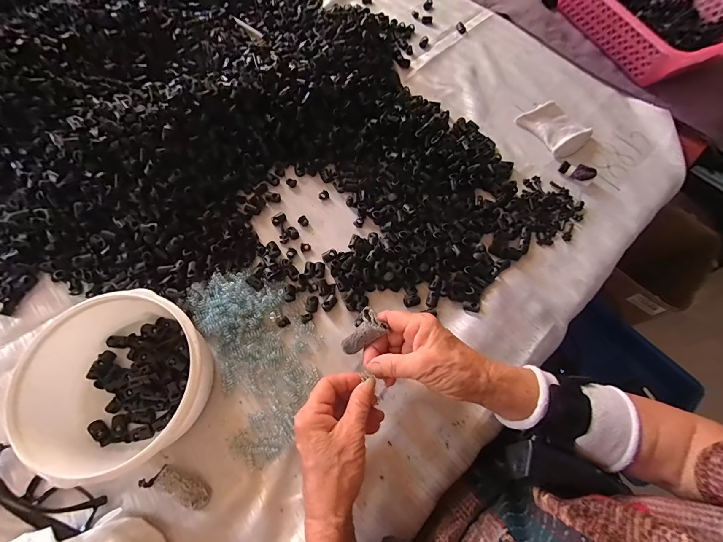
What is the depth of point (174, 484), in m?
0.31
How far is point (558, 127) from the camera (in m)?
0.47
